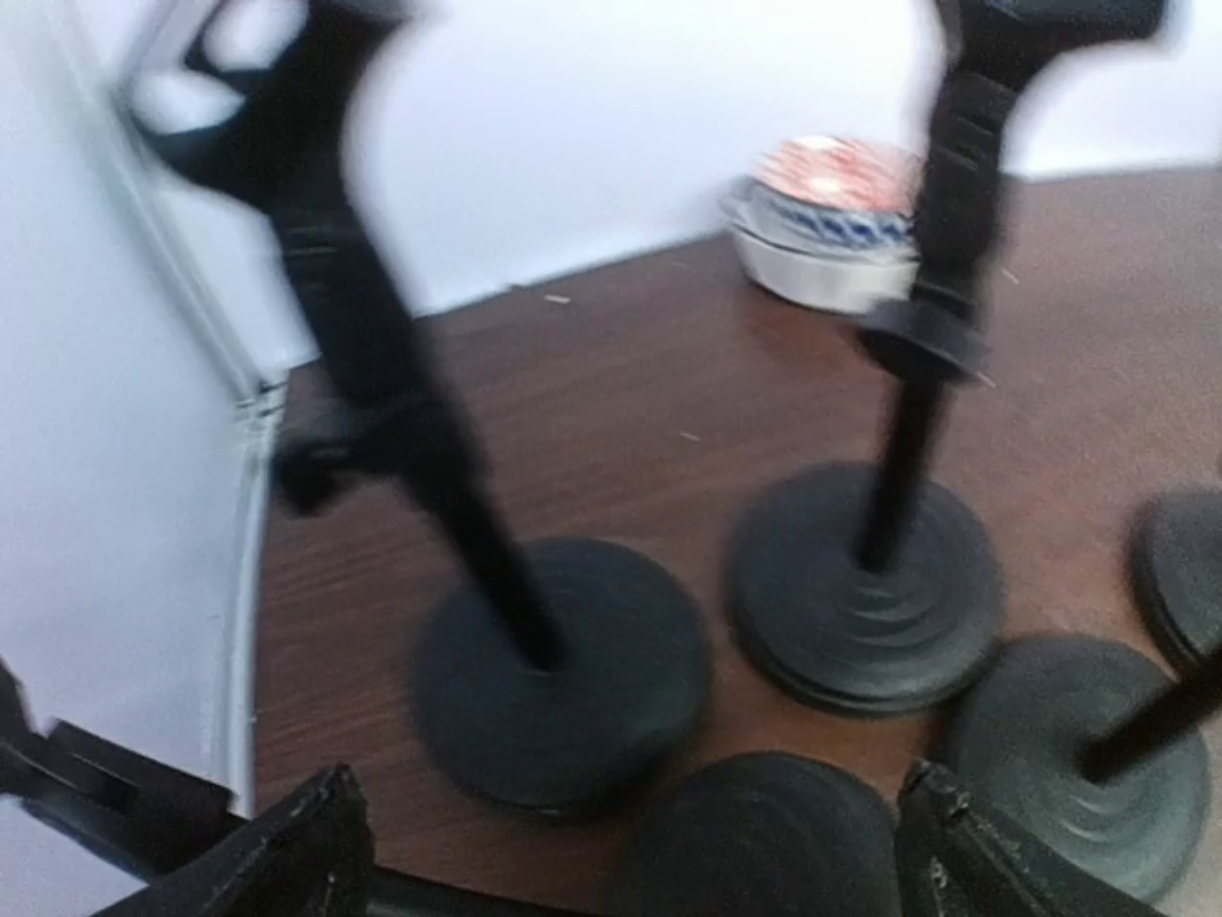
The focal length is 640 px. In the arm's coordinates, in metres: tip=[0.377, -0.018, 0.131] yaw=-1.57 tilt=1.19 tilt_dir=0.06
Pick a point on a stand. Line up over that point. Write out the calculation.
Stand: pixel (562, 677)
Going straight down, the gripper lands at: (683, 888)
Error right in the image ≈ -0.041 m
Error up in the image ≈ 0.074 m
Image right, in the arm's axes = (cos(yaw), sin(yaw)) = (cos(-1.57), sin(-1.57)) = (0.001, -1.000)
Image up, in the arm's axes = (-sin(yaw), cos(yaw)) = (1.000, 0.001)
Move = error right · image right + error up · image up = -0.041 · (0.001, -1.000) + 0.074 · (1.000, 0.001) = (0.074, 0.041) m
New position = tip + move = (0.377, -0.018) + (0.074, 0.041) = (0.451, 0.023) m
Length of the move = √(0.074² + 0.041²) = 0.085 m
Lined up to begin with (within 0.02 m)? 0.085 ≥ 0.02, so no
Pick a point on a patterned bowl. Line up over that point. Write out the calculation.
Patterned bowl: pixel (867, 180)
Going straight down, the gripper lands at: (683, 888)
Error right in the image ≈ 0.152 m
Error up in the image ≈ 0.394 m
Image right, in the arm's axes = (cos(yaw), sin(yaw)) = (cos(-1.57), sin(-1.57)) = (0.001, -1.000)
Image up, in the arm's axes = (-sin(yaw), cos(yaw)) = (1.000, 0.001)
Move = error right · image right + error up · image up = 0.152 · (0.001, -1.000) + 0.394 · (1.000, 0.001) = (0.394, -0.152) m
New position = tip + move = (0.377, -0.018) + (0.394, -0.152) = (0.771, -0.170) m
Length of the move = √(0.394² + (-0.152)²) = 0.422 m
Lined up to begin with (within 0.02 m)? 0.422 ≥ 0.02, so no
